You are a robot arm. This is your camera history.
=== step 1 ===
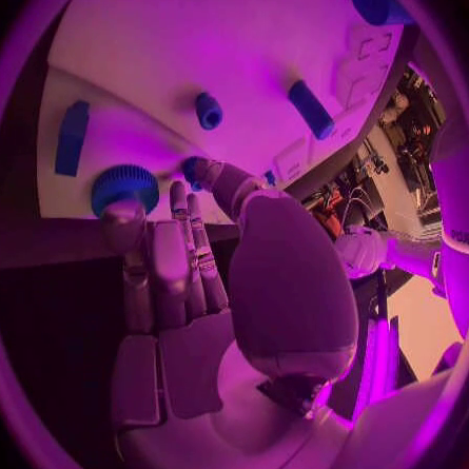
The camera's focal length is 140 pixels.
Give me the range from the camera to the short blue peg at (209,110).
Approx. 0.060 metres
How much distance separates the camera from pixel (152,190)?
Approx. 0.109 metres
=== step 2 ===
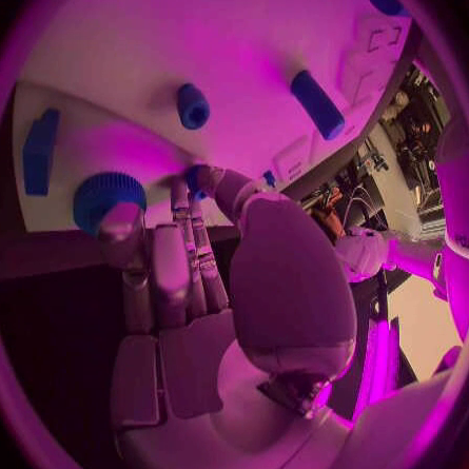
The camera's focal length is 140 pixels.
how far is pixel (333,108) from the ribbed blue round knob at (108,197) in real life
Approx. 0.145 metres
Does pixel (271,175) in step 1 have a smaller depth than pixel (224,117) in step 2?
No
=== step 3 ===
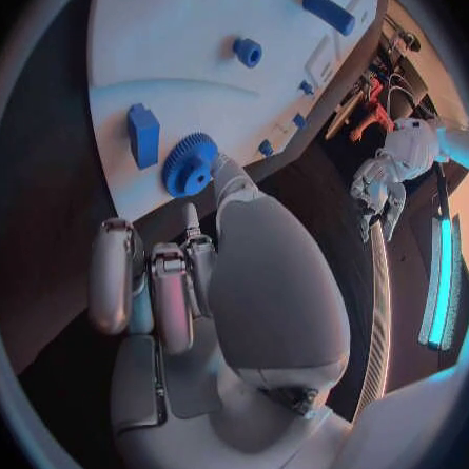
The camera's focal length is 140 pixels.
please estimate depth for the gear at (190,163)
Approx. 0.116 metres
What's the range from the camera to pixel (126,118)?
Approx. 0.062 metres
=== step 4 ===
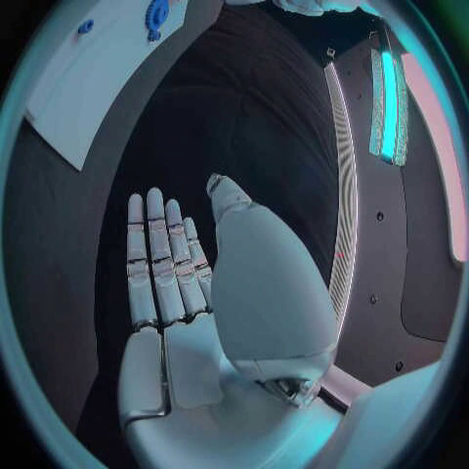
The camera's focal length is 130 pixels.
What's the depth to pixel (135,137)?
Approx. 0.248 metres
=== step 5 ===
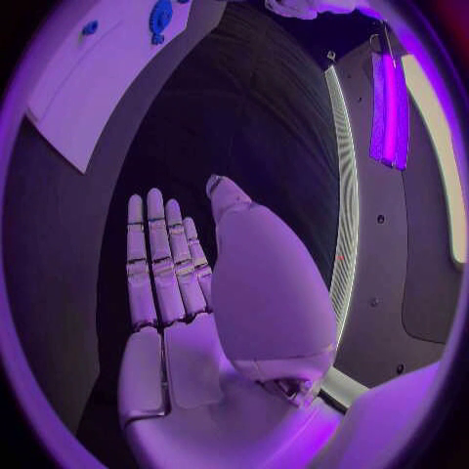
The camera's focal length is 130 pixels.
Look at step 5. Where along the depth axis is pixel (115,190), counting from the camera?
Approx. 0.232 metres
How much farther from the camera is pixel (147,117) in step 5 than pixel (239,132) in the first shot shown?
0.145 metres
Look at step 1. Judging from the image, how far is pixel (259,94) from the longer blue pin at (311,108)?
Approx. 0.038 metres
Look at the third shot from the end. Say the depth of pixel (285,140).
Approx. 0.308 metres
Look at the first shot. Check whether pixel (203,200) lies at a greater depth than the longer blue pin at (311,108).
Yes
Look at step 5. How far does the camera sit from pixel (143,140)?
Approx. 0.262 metres
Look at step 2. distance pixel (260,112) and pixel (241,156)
Approx. 0.048 metres
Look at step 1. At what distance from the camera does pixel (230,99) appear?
Approx. 0.080 metres
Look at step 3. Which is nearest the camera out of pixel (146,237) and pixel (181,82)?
Pixel (181,82)
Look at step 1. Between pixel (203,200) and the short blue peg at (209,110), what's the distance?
Approx. 0.138 metres
